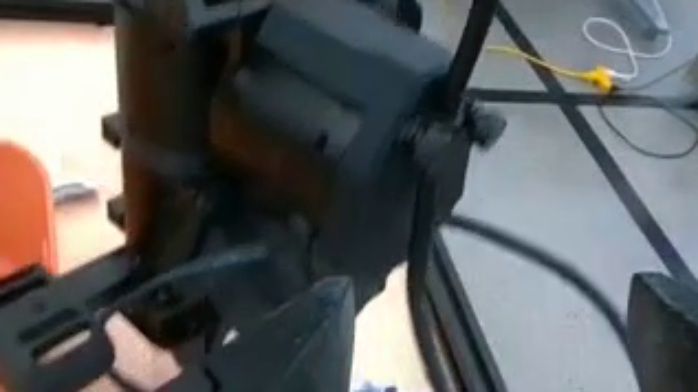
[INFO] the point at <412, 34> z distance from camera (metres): 0.198
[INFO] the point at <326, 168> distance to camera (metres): 0.192
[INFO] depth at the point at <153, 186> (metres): 0.257
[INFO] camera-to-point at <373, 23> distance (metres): 0.200
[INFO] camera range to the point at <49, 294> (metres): 0.263
